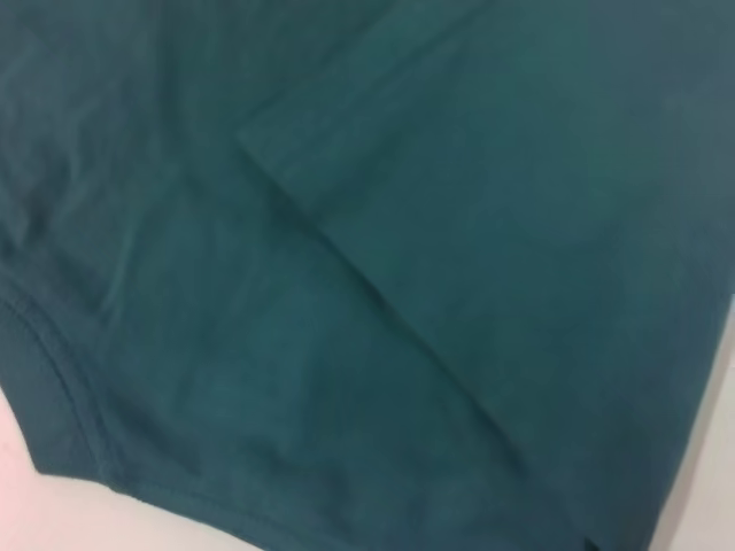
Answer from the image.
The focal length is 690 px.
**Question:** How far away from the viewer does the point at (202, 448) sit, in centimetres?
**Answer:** ~22.5 cm

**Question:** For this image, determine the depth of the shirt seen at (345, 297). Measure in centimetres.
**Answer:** ~23.0 cm

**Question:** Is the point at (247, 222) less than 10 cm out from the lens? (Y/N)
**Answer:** N

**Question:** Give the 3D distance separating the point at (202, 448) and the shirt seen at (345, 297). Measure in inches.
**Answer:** ~2.6 in

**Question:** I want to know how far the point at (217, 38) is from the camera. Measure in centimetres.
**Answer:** ~25.6 cm

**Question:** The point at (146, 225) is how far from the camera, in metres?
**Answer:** ~0.243 m

